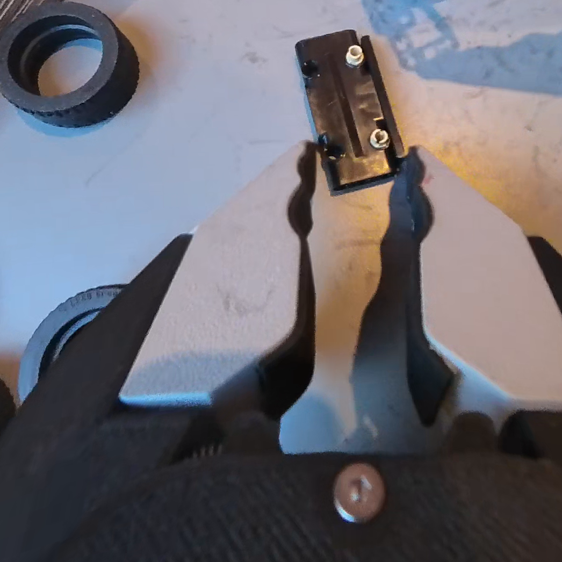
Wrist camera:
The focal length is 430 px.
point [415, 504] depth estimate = 5.3 cm
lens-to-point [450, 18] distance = 14.1 cm
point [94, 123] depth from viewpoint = 16.3 cm
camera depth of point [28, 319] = 16.3 cm
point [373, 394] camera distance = 14.4 cm
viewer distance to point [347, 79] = 14.1 cm
